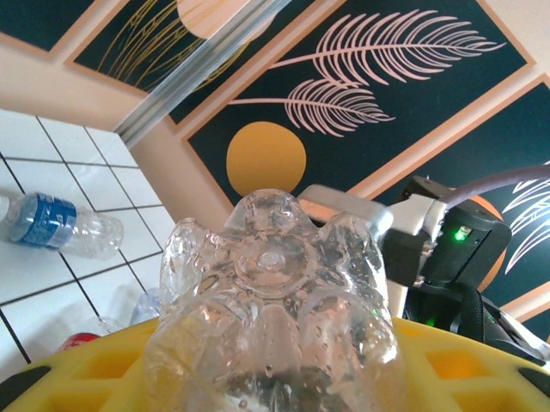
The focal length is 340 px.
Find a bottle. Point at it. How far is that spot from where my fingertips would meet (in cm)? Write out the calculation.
Where the fingertips would meet: pixel (278, 331), depth ≈ 9.4 cm
Bottle: pixel (39, 219), depth ≈ 38.3 cm
Forward = object depth − fingertip depth = 38.3 − 9.4 = 28.9 cm
Right of the fingertips ≈ -26.8 cm
Down from the fingertips ≈ -2.1 cm
Distance = √(forward² + right² + down²) = √(28.9² + (-26.8)² + (-2.1)²) = 39.5 cm
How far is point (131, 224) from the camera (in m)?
0.603
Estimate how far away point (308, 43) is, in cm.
68.9
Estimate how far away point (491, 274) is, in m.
0.639
